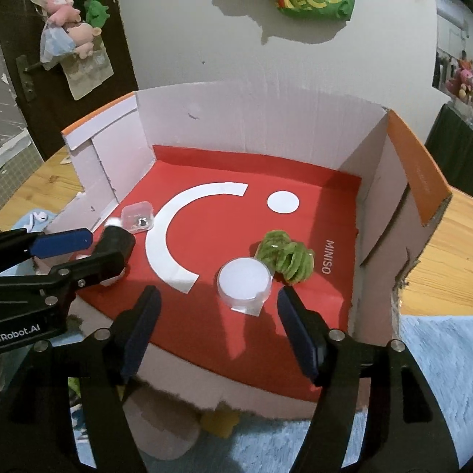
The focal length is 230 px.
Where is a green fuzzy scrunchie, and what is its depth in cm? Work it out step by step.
Pixel: (287, 257)
Endpoints: (276, 271), (297, 241)
Apparent size = √((297 − 276)² + (271 − 241)²) = 37 px
True size ≈ 2.6 cm
Depth = focal length × true size ÷ apparent size = 230 × 2.6 ÷ 37 = 16.2 cm
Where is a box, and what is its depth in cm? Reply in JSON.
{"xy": [206, 151], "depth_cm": 25.3}
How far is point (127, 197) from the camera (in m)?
0.26
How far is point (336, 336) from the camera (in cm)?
7.2
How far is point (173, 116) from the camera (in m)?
0.24
